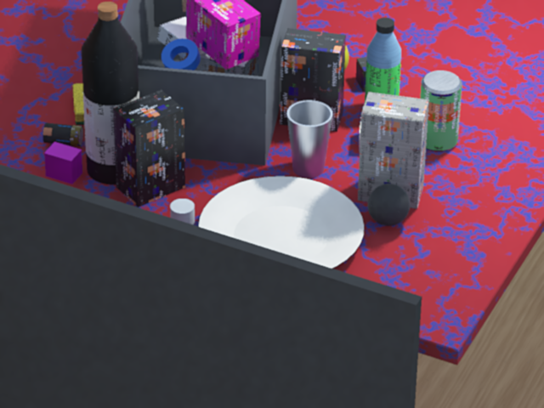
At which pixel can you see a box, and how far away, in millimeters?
[393, 144], 3614 millimeters

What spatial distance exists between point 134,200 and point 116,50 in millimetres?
252

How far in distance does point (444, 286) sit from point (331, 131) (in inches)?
17.07

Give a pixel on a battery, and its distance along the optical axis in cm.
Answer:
[63,134], 378.6 cm

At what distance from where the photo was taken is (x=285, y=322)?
323.1 cm

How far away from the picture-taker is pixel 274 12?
158.69 inches

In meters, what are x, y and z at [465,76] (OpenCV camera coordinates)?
(0.333, -0.219, 3.976)

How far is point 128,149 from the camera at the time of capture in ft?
11.90

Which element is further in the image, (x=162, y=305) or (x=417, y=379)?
(x=417, y=379)

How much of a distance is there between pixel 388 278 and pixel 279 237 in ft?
0.63

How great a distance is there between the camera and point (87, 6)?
4.14 m

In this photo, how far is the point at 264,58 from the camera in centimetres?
401.0

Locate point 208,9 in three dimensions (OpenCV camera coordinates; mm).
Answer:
(-103, -315, 3755)

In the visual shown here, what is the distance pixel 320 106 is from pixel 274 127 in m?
0.15

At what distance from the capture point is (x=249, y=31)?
12.333ft

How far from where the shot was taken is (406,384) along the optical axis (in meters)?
3.19

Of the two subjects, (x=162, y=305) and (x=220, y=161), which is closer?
(x=162, y=305)

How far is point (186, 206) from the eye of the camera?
362.8 centimetres

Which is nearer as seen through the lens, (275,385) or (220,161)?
(275,385)
